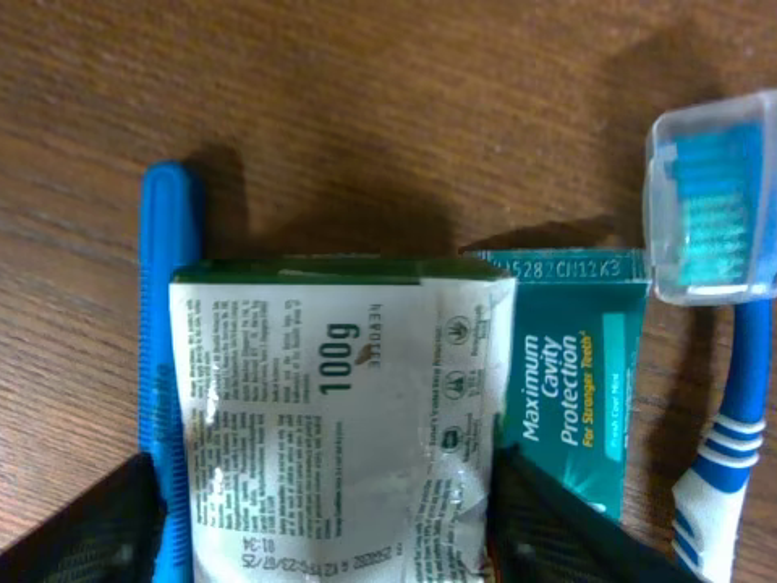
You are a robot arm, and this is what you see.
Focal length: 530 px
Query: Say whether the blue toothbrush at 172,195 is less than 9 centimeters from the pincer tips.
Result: yes
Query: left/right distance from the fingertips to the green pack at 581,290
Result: right by 4.9 centimeters
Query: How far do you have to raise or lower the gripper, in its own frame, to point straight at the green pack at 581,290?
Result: up by 2.9 centimeters
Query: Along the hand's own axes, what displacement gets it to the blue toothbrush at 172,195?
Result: left by 2.9 centimeters, up by 4.5 centimeters and forward by 2.6 centimeters
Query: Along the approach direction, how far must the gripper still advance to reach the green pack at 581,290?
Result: 2.0 centimeters
